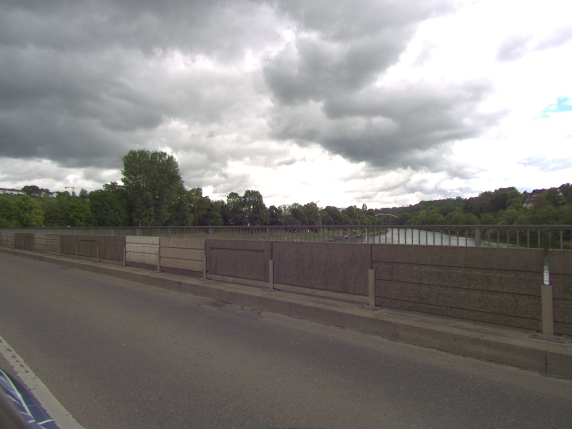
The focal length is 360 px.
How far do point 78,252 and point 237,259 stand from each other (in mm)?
9466

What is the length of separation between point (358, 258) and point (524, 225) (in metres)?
2.47

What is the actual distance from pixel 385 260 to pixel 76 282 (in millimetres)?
8265

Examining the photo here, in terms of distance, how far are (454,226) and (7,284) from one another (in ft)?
34.8

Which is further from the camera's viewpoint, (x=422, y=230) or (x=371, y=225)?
(x=371, y=225)

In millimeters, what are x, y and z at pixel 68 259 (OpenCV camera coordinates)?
(-8428, 1681, 14195)

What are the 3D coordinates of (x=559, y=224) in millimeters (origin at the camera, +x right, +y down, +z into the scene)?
(3785, 132, 4802)

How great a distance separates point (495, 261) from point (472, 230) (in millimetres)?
1821

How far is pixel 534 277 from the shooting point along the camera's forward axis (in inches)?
149

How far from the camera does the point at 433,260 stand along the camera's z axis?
4.50m

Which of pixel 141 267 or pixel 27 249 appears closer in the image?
pixel 141 267

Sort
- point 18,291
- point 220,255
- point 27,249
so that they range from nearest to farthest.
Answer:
point 220,255 → point 18,291 → point 27,249

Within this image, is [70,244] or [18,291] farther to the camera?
[70,244]

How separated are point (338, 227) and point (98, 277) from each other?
734 cm

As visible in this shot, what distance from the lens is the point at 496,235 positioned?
5.47 metres

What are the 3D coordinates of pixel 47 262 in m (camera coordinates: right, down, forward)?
(-9.61, 1.87, 14.77)

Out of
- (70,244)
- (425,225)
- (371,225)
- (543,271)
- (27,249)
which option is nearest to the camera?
(543,271)

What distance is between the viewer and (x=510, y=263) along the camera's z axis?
12.8ft

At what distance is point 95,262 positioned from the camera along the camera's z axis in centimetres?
1252

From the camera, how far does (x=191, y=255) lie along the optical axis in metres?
8.41

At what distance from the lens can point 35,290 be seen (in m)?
8.36

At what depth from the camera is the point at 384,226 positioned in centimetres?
668

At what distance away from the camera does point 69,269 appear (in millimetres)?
12316
